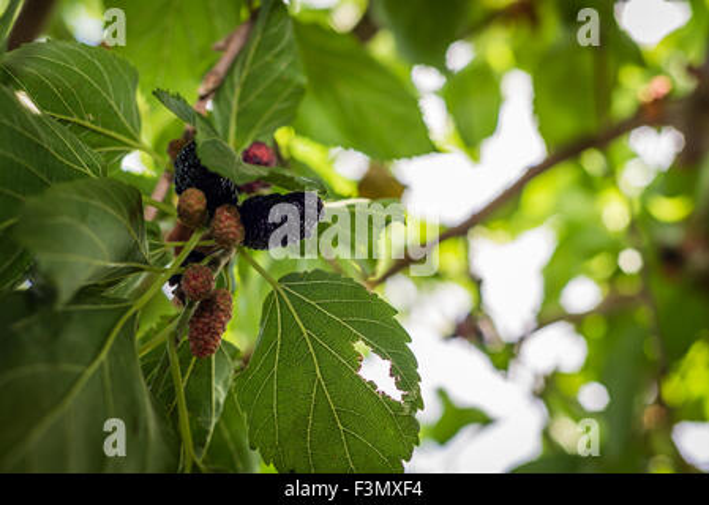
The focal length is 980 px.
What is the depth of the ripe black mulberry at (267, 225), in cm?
29.4
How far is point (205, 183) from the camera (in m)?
0.30
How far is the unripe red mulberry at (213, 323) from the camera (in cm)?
29.4
